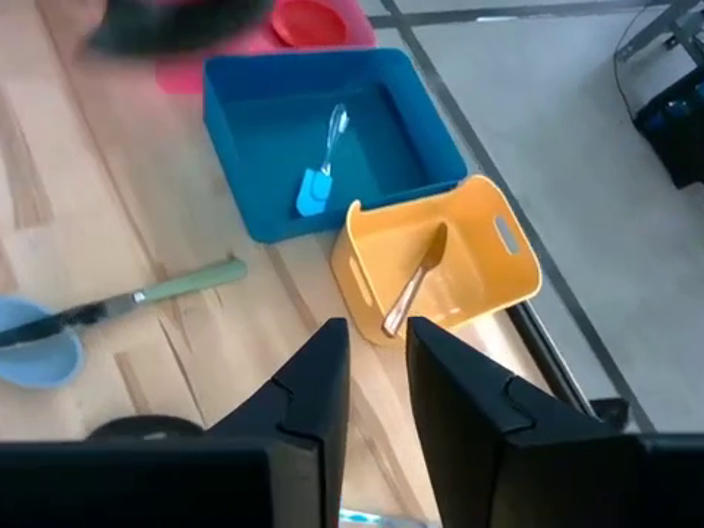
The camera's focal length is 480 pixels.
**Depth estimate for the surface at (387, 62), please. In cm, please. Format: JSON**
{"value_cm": 57.6}

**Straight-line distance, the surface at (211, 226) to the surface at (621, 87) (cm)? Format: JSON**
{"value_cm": 278.8}

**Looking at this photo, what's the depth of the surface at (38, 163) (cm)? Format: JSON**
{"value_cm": 41.7}

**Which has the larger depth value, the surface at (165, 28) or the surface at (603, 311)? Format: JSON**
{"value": "surface at (603, 311)"}

